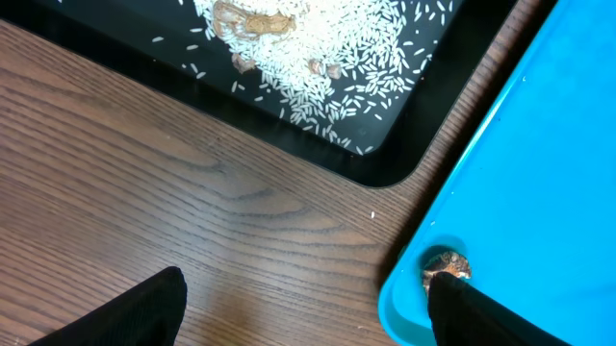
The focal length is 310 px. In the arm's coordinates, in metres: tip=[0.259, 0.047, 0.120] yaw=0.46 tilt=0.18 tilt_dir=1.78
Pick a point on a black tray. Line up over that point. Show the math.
Black tray: at (106, 29)
Going straight down, the gripper lands at: (299, 170)
Gap right in the image ≈ -0.117 m
Gap up in the image ≈ 0.089 m
Image right, in the arm's axes = (cos(yaw), sin(yaw)) = (cos(0.46), sin(0.46)) = (0.896, 0.444)
Image up, in the arm's axes = (-sin(yaw), cos(yaw)) = (-0.444, 0.896)
Move = gap right * image right + gap up * image up = -0.117 * (0.896, 0.444) + 0.089 * (-0.444, 0.896) = (-0.144, 0.028) m
Goal = tip + move = (0.259, 0.047) + (-0.144, 0.028) = (0.115, 0.075) m
Distance to move = sqrt((-0.144)^2 + 0.028^2) = 0.147 m
Lined up before the move (within 0.02 m)? 0.147 >= 0.02, so no
